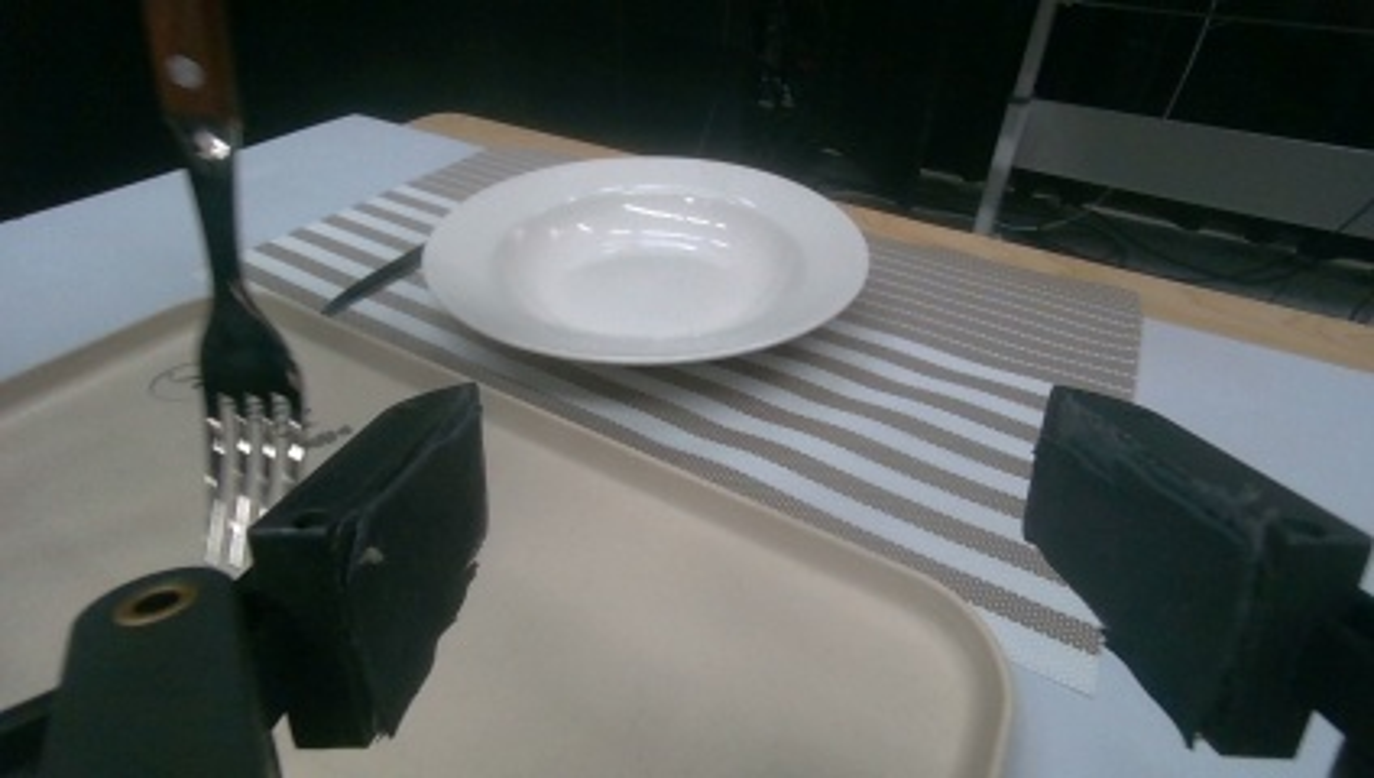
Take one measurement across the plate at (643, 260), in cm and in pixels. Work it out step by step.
Actual span ≈ 20.5 cm
Edge pixels: (426, 260), (866, 260)
Span in the image = 866 − 426 = 440 px
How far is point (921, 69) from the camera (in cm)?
154.0
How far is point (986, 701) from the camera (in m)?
0.191
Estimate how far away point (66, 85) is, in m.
0.650
